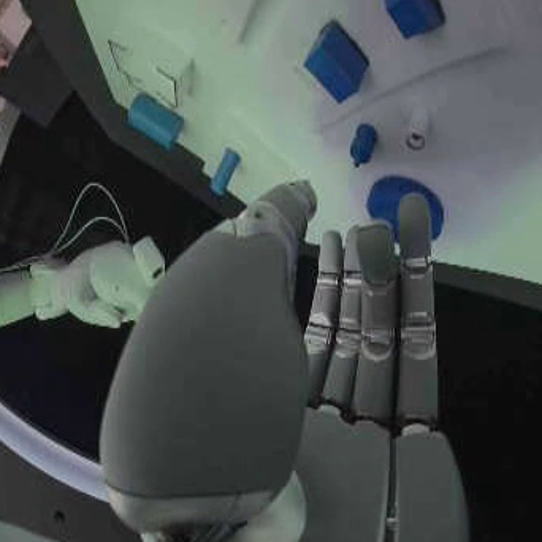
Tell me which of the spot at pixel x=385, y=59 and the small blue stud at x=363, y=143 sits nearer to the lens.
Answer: the spot at pixel x=385, y=59
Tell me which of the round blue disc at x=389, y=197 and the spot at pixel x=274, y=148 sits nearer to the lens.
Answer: the round blue disc at x=389, y=197
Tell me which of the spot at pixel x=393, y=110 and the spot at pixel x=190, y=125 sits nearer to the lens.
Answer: the spot at pixel x=393, y=110
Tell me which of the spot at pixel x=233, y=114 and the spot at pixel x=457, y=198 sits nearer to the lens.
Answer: the spot at pixel x=457, y=198
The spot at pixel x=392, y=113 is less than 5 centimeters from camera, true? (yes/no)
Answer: no
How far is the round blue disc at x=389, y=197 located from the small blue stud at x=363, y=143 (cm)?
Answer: 4.2 centimeters
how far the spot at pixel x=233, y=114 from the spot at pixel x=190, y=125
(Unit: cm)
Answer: 8.7 centimeters
